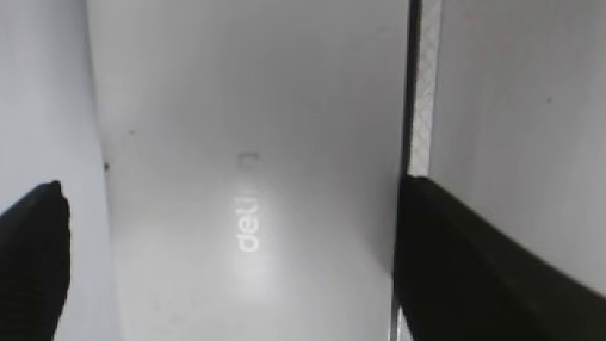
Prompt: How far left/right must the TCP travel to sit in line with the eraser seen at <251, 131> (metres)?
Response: Right 0.004 meters.

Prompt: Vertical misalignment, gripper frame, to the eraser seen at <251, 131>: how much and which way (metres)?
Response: Up 0.020 meters.

